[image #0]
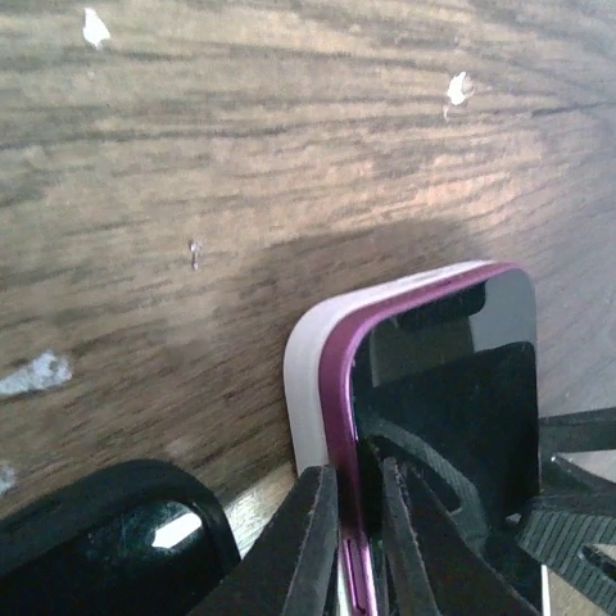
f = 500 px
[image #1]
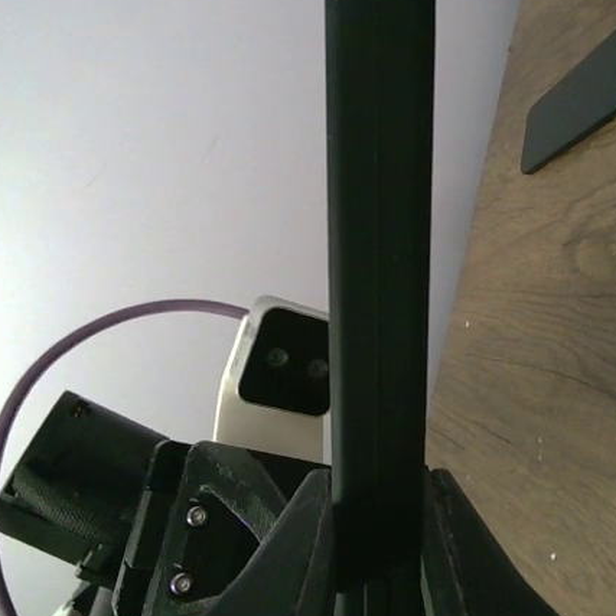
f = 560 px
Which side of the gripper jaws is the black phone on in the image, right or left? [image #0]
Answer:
left
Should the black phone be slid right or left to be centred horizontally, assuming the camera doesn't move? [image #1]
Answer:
left
